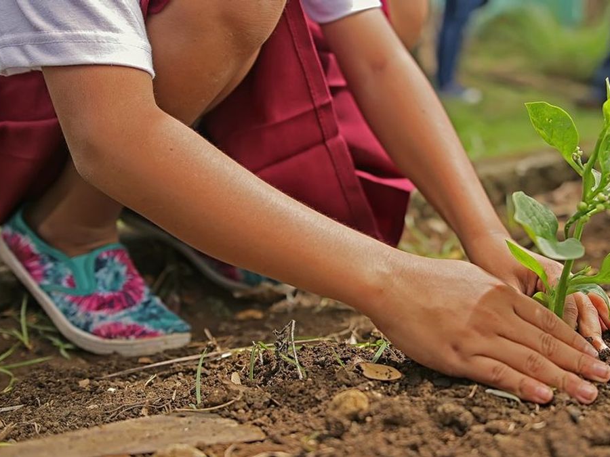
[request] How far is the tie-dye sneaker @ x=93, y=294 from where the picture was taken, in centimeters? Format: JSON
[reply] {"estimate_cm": 115}
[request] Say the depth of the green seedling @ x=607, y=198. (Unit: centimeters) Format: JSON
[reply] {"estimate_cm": 86}
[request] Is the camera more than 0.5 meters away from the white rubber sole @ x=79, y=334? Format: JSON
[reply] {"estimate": true}
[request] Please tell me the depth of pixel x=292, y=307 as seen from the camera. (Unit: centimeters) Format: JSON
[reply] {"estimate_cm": 123}
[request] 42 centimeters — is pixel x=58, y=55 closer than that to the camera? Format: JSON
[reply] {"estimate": false}
